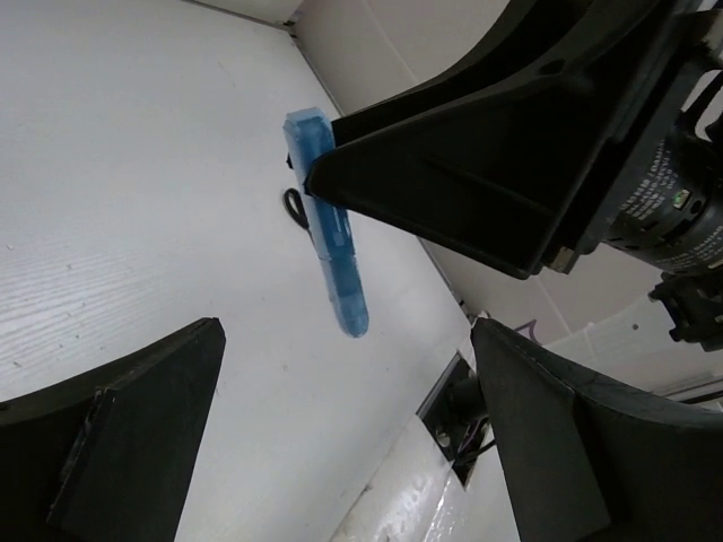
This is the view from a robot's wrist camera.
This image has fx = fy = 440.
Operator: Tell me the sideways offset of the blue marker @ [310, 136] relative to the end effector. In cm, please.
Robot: left 1.0 cm
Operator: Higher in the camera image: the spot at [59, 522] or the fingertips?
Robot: the fingertips
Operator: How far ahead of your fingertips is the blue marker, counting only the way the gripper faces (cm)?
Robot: 3.1 cm
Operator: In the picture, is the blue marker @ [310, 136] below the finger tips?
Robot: no
